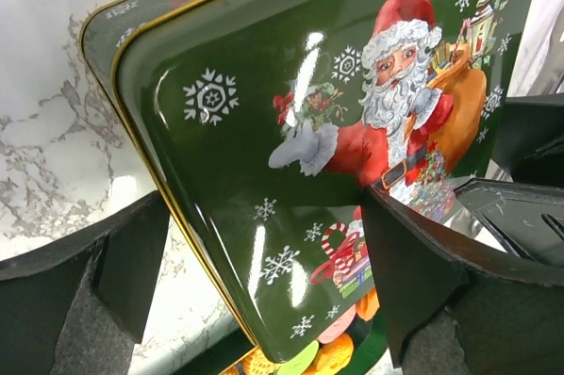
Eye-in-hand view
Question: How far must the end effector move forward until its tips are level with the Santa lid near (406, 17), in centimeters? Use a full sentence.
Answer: To be level with the Santa lid near (406, 17), the gripper must still advance 2.6 cm.

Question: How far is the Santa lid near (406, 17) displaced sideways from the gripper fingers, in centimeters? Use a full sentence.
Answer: The left/right gap between the gripper fingers and the Santa lid near (406, 17) measures 4.6 cm right.

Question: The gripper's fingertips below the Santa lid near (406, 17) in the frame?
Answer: Yes.

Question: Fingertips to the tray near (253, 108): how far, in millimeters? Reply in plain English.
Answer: Straight-line range from the fingertips to the tray near (253, 108): 58 mm.

